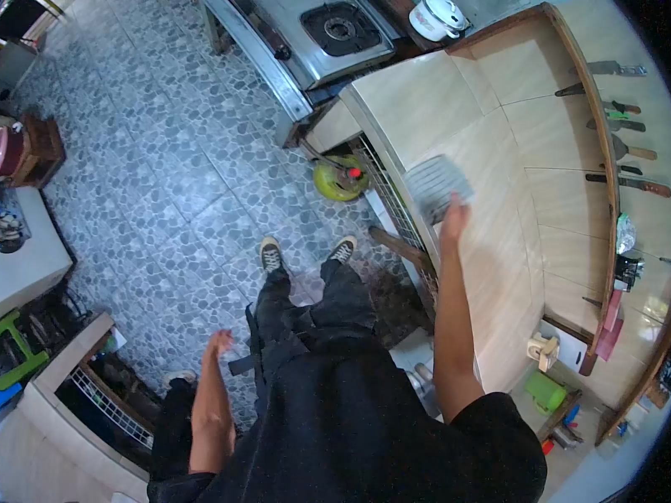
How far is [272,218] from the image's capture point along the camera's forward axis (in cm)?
135.0

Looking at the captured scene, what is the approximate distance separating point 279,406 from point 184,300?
3.882 ft

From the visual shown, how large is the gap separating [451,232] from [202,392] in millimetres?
605

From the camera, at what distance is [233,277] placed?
1.351 m

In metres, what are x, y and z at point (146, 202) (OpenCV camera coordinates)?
(-1.020, -0.276, 1.110)

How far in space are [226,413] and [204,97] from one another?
4.830ft

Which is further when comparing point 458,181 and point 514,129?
point 514,129

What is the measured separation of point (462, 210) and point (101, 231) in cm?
177.7

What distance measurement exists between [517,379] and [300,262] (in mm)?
1508

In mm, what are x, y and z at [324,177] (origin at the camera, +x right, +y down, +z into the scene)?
(-47, -362, 1220)

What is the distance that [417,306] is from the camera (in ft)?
5.671

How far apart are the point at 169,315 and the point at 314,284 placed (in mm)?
928

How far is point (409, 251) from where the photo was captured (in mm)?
1125

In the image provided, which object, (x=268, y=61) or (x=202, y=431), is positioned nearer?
(x=202, y=431)

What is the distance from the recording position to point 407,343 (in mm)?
1832

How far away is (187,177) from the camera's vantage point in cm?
117.8

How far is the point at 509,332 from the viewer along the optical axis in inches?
36.69

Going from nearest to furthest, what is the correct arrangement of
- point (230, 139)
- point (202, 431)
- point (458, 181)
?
point (202, 431) → point (458, 181) → point (230, 139)

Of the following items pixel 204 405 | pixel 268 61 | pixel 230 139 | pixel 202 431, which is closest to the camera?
pixel 202 431

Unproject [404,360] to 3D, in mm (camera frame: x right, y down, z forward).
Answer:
(576, 879, 1910)

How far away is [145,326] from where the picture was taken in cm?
127.3

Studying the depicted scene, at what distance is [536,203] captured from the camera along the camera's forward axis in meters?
0.825

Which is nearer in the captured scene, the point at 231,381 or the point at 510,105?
the point at 231,381
